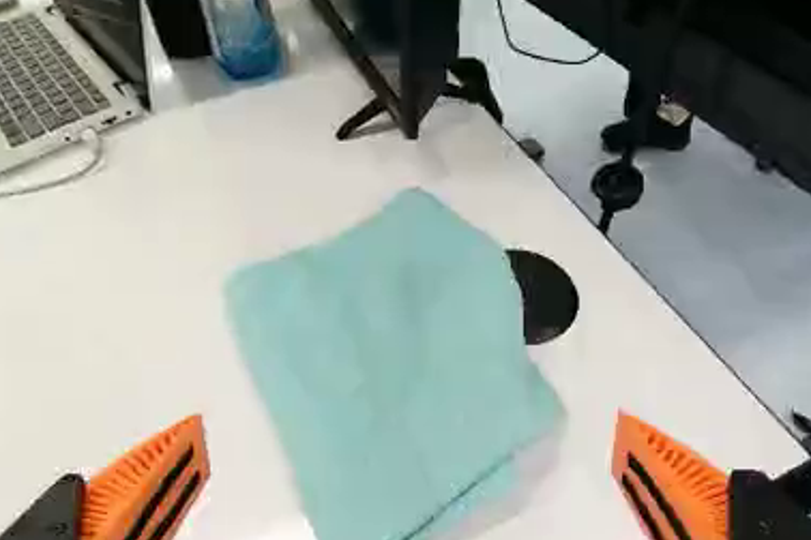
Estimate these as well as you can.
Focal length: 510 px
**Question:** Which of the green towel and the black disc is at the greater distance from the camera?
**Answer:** The black disc.

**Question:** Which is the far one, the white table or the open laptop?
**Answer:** The open laptop.

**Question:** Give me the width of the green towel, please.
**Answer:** Around 16.8 centimeters.

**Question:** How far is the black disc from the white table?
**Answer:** Around 37.9 centimeters.

